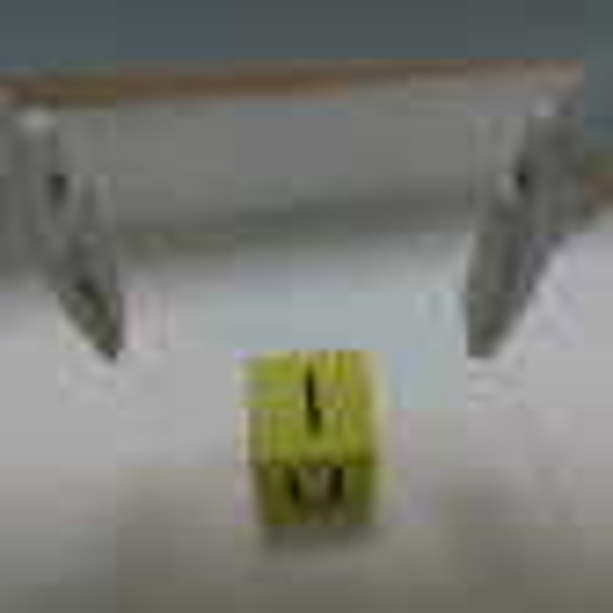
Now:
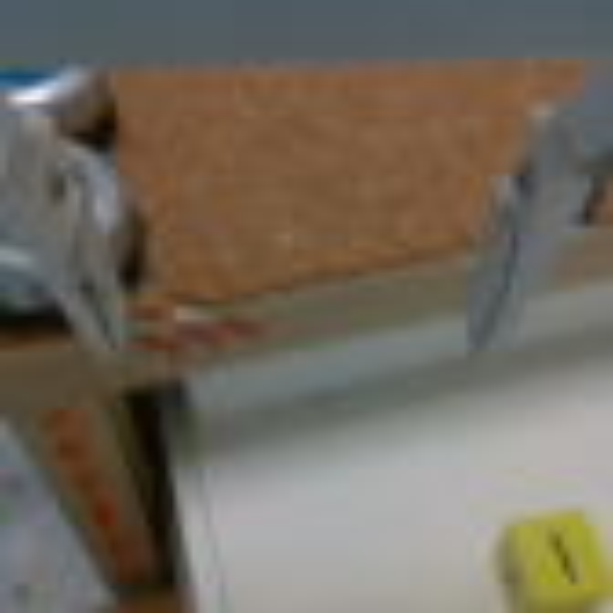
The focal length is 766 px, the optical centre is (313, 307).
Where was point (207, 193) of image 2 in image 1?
out of view
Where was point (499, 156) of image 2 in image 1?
out of view
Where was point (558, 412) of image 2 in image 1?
[400, 265]
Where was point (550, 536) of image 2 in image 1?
[304, 377]
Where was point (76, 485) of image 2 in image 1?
out of view
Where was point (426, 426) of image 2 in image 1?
[219, 272]
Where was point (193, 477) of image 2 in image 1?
out of view
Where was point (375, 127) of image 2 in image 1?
out of view
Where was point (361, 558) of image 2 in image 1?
[74, 417]
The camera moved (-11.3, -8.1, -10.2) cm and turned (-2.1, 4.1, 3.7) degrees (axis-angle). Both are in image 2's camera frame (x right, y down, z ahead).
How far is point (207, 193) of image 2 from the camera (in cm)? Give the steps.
In image 1: out of view, so can't triangulate
Depth ~ 32.5 cm
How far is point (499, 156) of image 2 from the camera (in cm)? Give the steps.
In image 1: out of view, so can't triangulate
Depth ~ 34.0 cm
